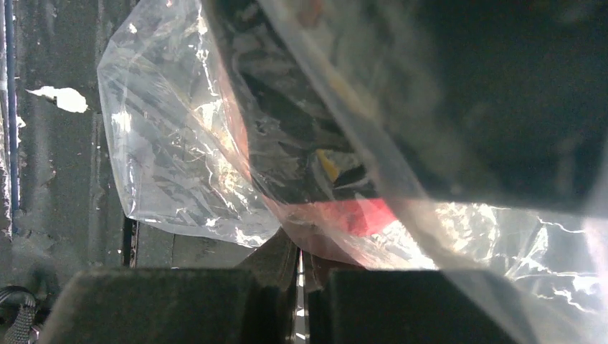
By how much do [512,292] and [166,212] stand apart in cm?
21.4

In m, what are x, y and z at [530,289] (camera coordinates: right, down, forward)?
(0.139, 0.070, 0.189)

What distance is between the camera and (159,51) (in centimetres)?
16.1

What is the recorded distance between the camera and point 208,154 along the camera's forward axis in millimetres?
172

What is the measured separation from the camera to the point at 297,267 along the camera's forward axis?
0.283 feet

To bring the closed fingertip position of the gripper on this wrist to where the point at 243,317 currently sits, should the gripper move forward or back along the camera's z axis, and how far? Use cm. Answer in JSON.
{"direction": "back", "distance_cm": 11.5}

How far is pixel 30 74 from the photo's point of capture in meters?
0.16

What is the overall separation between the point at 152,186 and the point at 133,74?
0.06 m

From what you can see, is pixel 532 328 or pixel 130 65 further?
pixel 532 328

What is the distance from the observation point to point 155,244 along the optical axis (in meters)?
0.18

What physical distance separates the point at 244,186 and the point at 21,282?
15.2 cm

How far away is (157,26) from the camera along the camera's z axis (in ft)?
0.52

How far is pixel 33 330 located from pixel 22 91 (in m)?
0.15

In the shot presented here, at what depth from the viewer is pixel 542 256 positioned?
0.605 ft

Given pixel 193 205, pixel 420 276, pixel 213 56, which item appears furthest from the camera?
pixel 193 205

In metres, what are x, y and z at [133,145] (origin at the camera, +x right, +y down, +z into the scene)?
(-0.095, -0.016, 0.171)

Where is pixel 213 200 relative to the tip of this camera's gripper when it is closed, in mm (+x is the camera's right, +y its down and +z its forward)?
(-50, -5, 28)

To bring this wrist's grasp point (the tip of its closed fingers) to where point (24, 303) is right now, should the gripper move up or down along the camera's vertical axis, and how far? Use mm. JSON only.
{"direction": "down", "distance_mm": 61}

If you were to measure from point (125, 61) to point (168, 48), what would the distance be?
0.02 metres

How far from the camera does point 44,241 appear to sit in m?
0.18

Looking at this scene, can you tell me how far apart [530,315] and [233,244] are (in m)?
0.19

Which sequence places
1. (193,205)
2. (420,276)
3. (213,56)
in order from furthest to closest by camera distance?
(193,205) → (213,56) → (420,276)

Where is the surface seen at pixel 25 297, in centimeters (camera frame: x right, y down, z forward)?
(-17.1, 7.5, 18.9)

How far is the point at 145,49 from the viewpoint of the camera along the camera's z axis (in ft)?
0.53

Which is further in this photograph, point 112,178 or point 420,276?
point 112,178

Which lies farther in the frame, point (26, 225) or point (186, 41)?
point (26, 225)

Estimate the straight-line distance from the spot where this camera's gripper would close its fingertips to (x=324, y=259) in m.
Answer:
0.06
